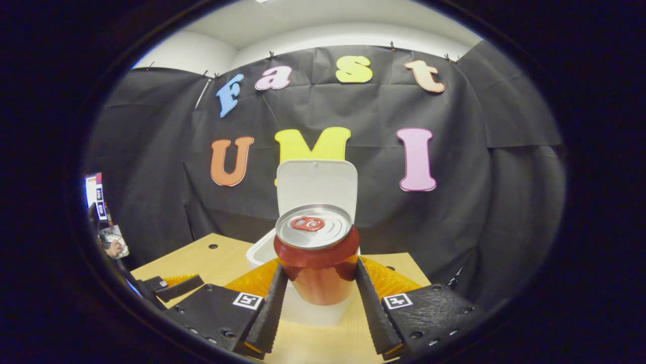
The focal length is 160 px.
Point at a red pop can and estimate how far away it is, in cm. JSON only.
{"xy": [317, 234], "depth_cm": 9.5}
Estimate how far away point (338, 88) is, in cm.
65.9
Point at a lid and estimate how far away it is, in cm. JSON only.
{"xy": [315, 181], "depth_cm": 37.3}
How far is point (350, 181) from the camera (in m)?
0.36
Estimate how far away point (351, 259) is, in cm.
9.6
